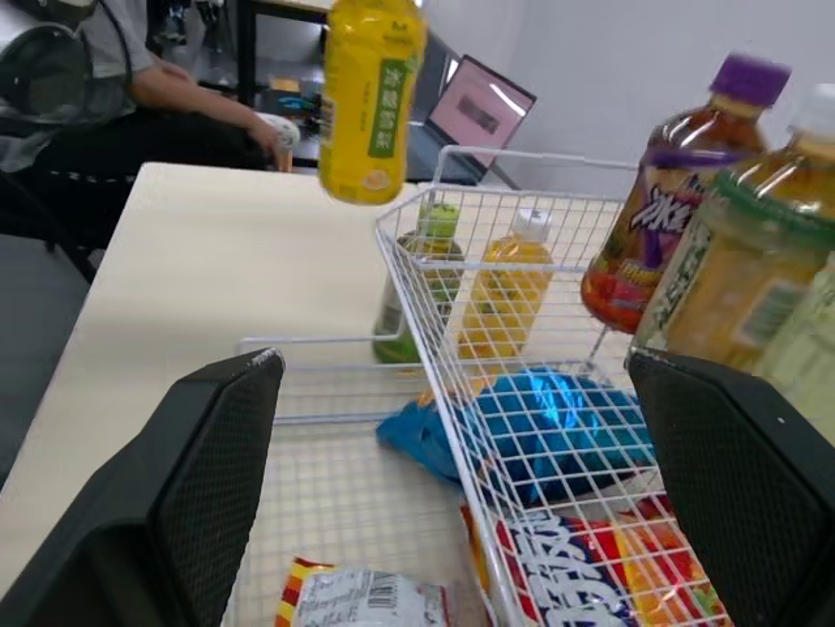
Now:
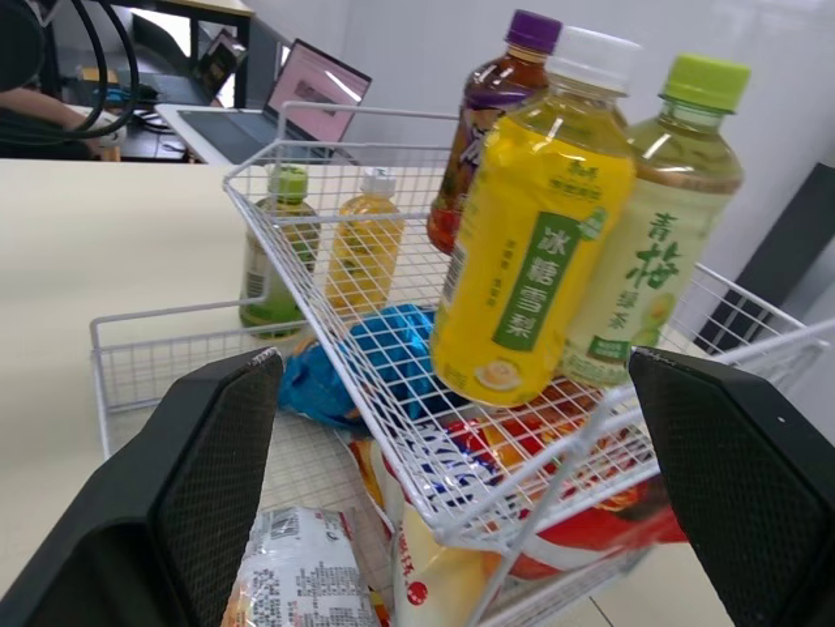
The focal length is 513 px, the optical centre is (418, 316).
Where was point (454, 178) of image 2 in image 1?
[622, 241]
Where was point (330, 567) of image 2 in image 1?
out of view
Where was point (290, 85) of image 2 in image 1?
[453, 100]
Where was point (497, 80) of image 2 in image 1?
[691, 135]
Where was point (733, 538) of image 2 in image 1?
on the gripper
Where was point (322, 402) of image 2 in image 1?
[440, 463]
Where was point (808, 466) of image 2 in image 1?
on the gripper
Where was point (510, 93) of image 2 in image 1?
[707, 152]
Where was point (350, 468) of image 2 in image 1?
[458, 531]
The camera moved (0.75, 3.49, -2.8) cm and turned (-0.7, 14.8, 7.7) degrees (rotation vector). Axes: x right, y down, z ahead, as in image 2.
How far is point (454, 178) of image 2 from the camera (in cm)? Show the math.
In image 1: (622, 241)
Lens distortion: small
Without the rotation = (622, 241) rotated by (0.7, -14.8, -7.7) degrees = (469, 223)
Shift in y = 223 - 178 = 45 px
Pixels from centre = 223 - 316 = -93 px
Depth = (focal length · move down - pixels from centre · move ahead) / shift = (513 · 3.49 - (-93) · (-2.8)) / 45 = (1790.37 - 260.4) / 45 = 1529.97 / 45 = 34.0 cm
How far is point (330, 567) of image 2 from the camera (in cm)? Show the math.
In image 1: out of view, so can't triangulate
Depth ≈ 30.0 cm
